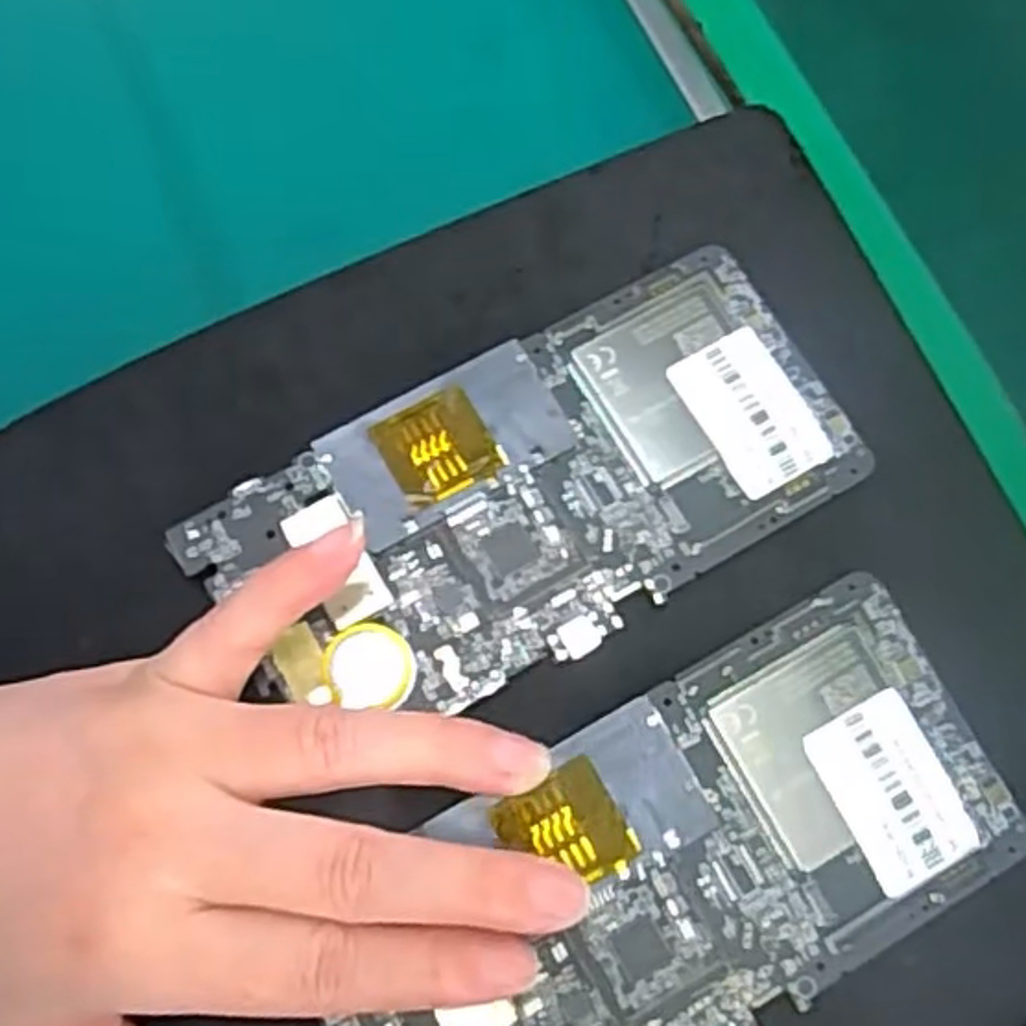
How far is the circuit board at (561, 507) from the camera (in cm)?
25.5
